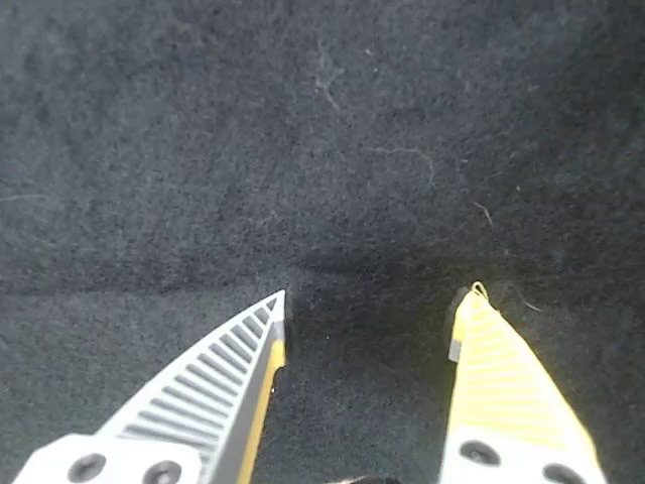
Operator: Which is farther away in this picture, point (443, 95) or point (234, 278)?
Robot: Point (234, 278).
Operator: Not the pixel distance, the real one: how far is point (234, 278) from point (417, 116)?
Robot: 0.066m.
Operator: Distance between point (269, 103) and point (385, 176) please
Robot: 0.034m.
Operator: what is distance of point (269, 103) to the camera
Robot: 0.113m.
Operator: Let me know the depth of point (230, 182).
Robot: 0.121m.
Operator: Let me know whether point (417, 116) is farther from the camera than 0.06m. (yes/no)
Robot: Yes.
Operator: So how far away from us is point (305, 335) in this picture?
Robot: 0.133m.
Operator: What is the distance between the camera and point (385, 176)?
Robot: 0.117m.
